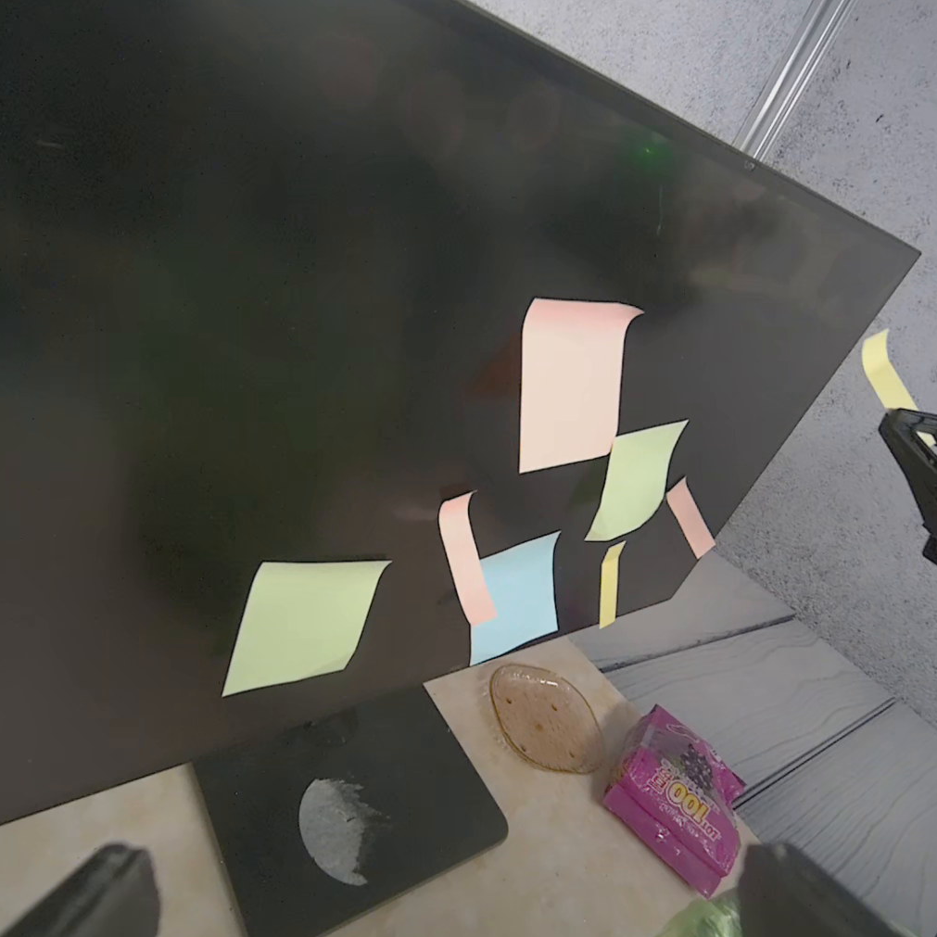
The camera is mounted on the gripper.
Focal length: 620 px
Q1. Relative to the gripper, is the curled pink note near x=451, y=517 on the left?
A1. no

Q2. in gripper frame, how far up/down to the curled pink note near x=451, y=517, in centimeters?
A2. down by 7.8 cm

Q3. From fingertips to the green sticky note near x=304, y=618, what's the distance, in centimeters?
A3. 24.1 cm

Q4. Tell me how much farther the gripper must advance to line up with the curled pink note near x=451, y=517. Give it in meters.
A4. 0.238 m

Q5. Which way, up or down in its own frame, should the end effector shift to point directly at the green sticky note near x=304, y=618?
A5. down

